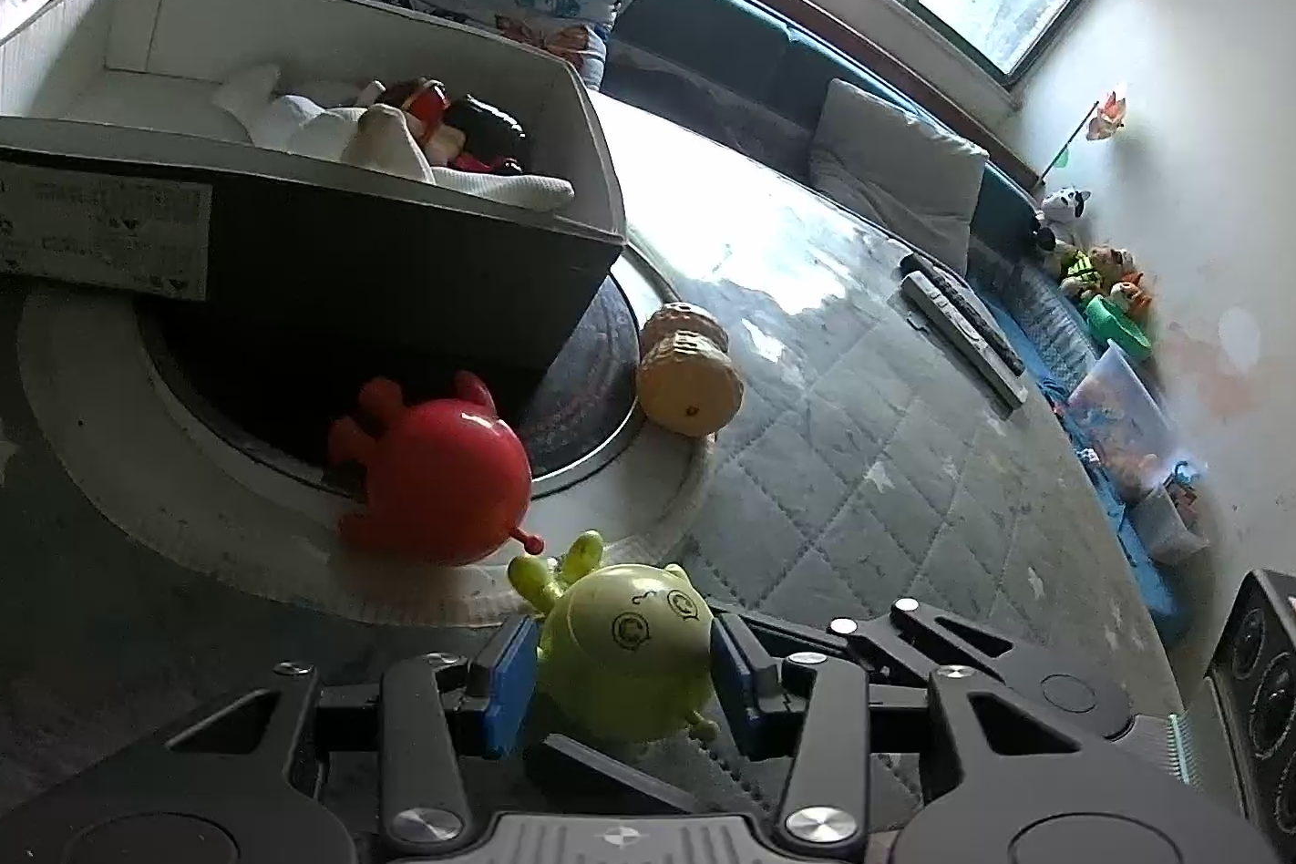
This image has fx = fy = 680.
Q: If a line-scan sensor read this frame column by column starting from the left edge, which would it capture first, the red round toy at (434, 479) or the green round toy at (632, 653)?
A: the red round toy
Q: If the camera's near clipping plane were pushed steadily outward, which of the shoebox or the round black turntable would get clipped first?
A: the shoebox
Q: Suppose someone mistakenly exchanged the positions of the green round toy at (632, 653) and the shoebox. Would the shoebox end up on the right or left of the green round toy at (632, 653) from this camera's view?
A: right
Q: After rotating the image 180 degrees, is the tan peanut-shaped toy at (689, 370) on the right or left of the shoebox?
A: left
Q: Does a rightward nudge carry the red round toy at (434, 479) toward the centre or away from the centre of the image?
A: toward the centre
